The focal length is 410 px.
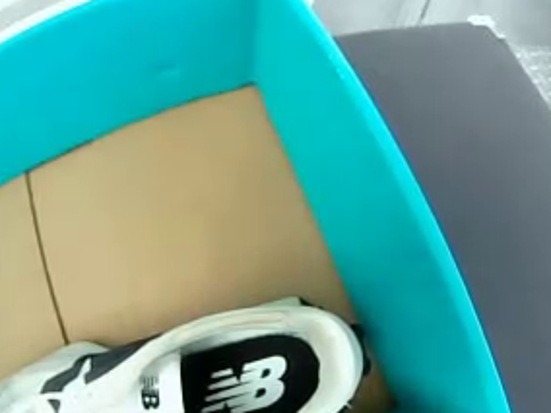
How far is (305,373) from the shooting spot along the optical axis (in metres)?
0.23

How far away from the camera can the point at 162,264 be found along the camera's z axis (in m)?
0.29

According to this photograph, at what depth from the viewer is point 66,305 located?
0.27 m

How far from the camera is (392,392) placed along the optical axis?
259 mm

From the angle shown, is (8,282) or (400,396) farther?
(8,282)

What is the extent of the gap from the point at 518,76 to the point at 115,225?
0.45 meters

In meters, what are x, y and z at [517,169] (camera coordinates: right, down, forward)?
(0.234, -0.046, 0.352)

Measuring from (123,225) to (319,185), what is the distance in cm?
14.9

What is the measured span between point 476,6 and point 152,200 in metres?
1.92

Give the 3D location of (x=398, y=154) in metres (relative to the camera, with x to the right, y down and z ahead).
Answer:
(0.055, -0.025, 0.178)

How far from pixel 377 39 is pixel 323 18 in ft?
3.99

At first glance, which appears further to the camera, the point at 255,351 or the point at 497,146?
the point at 497,146

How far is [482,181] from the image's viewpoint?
343 mm

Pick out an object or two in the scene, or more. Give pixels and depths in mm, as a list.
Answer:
- shoebox (420,299): 187 mm

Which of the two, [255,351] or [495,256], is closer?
[255,351]

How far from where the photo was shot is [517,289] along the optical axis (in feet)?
1.00

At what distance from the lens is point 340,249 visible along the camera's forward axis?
276 mm

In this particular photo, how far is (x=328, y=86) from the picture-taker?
0.21 meters
